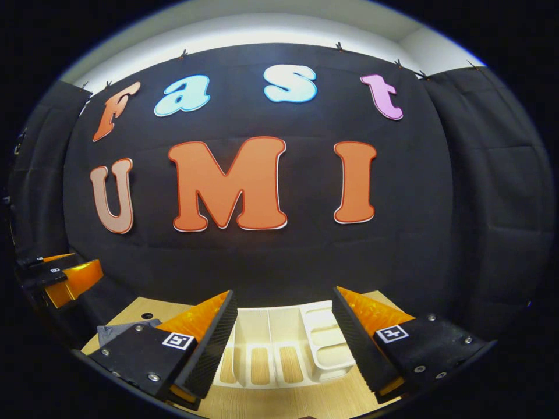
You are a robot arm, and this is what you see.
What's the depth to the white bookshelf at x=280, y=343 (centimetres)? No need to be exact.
41 centimetres or so.
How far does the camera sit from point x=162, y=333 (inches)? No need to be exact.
Its depth is about 2 inches.
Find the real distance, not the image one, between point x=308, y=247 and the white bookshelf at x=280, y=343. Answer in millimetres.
Roughly 357 millimetres.
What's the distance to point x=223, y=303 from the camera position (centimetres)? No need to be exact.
It's roughly 11 centimetres from the lens.
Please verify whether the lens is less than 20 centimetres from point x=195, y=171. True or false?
False.
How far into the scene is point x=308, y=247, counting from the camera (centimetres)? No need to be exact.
Its depth is about 58 centimetres.
